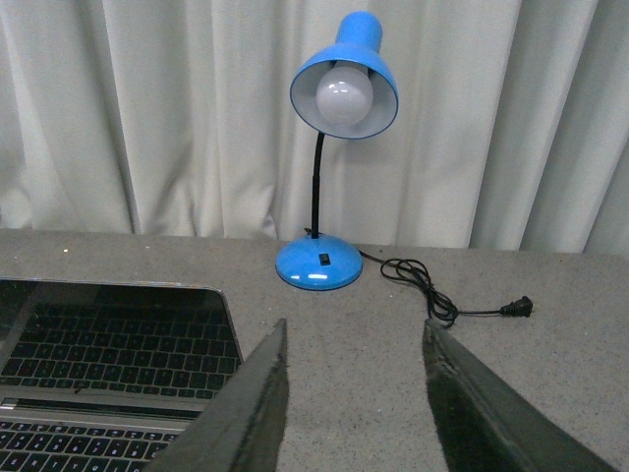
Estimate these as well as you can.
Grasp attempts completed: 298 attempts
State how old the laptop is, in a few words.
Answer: Can't tell from the photo.
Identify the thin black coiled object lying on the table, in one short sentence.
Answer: It is a power cord with a plug.
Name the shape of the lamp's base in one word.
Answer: Round
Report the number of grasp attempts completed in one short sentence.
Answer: 298 grasp attempts have been completed.
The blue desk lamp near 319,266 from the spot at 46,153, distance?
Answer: 481 millimeters
